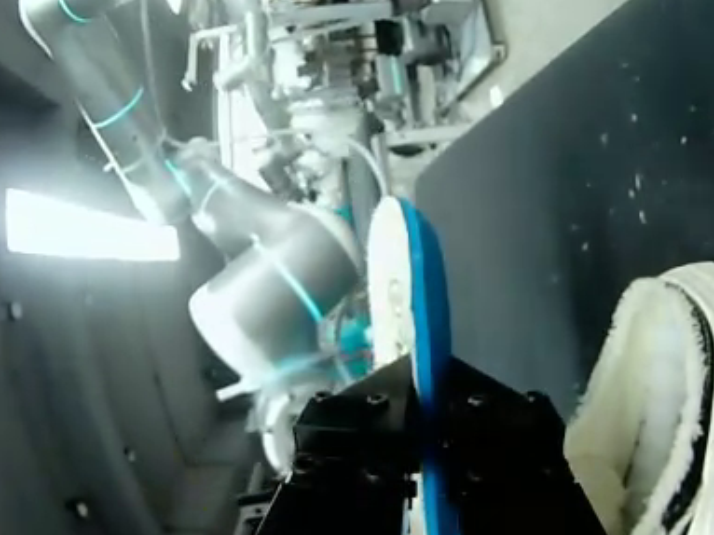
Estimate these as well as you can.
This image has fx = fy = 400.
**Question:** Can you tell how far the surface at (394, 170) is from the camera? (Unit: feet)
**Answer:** The depth is 4.6 feet.

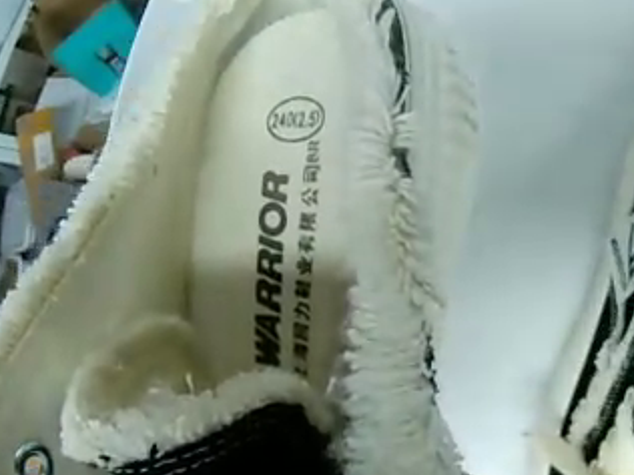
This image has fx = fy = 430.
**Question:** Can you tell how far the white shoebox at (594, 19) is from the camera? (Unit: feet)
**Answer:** The depth is 0.5 feet.

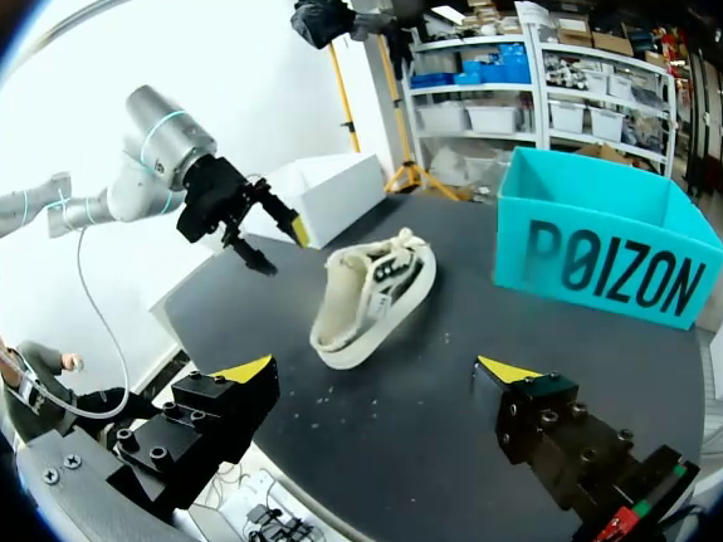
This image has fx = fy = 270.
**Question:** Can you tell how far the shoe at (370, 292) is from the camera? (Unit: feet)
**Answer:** The depth is 1.1 feet.

